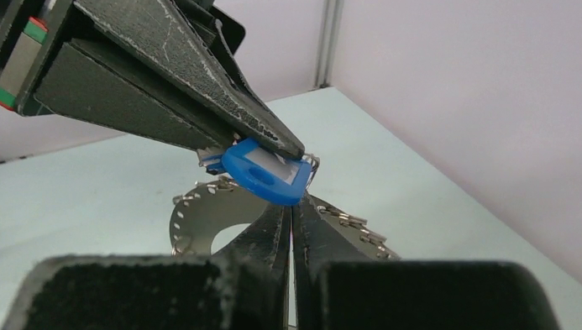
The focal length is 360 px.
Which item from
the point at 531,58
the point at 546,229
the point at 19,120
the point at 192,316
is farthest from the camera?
the point at 19,120

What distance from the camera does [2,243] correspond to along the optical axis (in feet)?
1.586

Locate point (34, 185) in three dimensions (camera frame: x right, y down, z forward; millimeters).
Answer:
(-401, 31, 565)

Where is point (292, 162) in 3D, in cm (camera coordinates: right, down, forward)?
(0.1, -0.1, 11.7)

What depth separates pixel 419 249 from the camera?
52.9 centimetres

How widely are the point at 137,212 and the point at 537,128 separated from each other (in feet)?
1.951

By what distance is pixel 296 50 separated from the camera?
852 mm

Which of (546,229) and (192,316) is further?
(546,229)

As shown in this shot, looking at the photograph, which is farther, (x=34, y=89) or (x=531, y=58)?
(x=531, y=58)

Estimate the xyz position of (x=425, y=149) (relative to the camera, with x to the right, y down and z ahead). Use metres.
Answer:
(0.262, -0.030, 0.700)

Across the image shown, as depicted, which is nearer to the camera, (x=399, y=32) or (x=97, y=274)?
(x=97, y=274)

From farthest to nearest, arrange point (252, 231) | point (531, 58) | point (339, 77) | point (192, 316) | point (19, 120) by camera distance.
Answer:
1. point (339, 77)
2. point (19, 120)
3. point (531, 58)
4. point (252, 231)
5. point (192, 316)

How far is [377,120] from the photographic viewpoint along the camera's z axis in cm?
79.5

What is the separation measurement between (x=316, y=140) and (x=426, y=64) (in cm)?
24.6

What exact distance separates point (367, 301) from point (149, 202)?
0.572 m

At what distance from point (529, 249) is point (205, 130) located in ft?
1.965

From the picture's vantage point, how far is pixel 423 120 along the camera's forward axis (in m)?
0.687

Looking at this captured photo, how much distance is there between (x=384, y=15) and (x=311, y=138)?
28.2cm

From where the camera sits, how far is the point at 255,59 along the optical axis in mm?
808

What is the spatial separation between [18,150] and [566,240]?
92.5 cm

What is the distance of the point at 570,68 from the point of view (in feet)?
1.486

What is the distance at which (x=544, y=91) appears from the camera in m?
0.487

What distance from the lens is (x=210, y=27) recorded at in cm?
16.1
